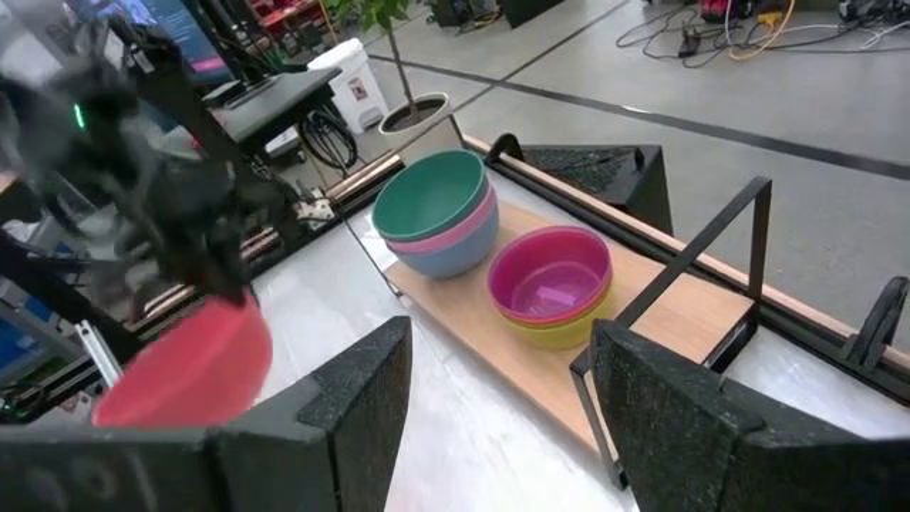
Is the magenta bowl at x=550, y=269 over 9 cm across?
Answer: yes
Considering the location of the pink bowl at x=452, y=235, what displacement along the camera's left/right, up/down and forward/back would the magenta bowl at x=550, y=269 need to reach it? No need to be exact.
Answer: 10 cm to the left, 4 cm up, 2 cm forward
